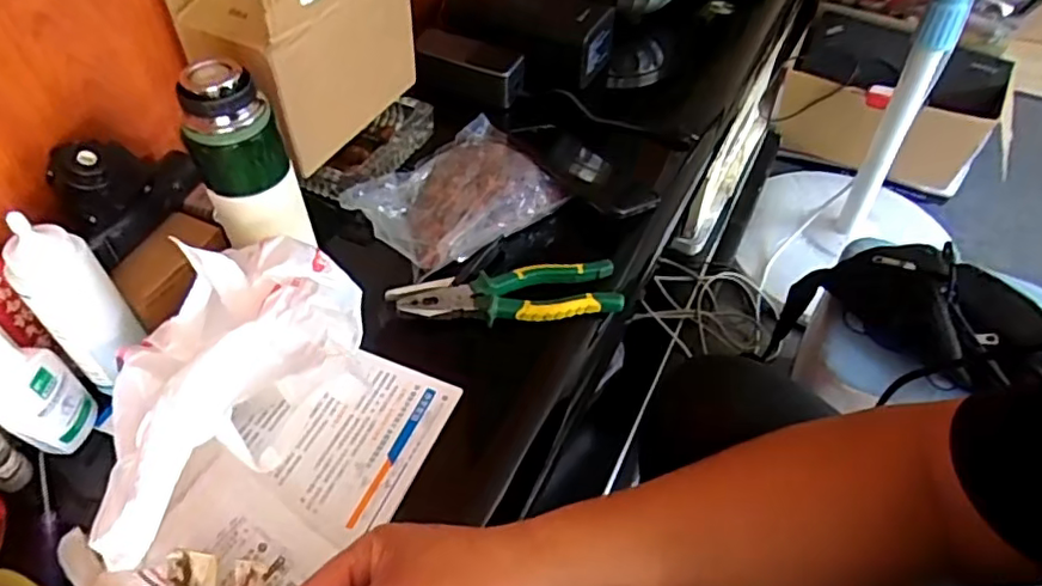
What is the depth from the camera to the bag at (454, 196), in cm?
65.6
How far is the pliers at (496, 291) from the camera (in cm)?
59.7
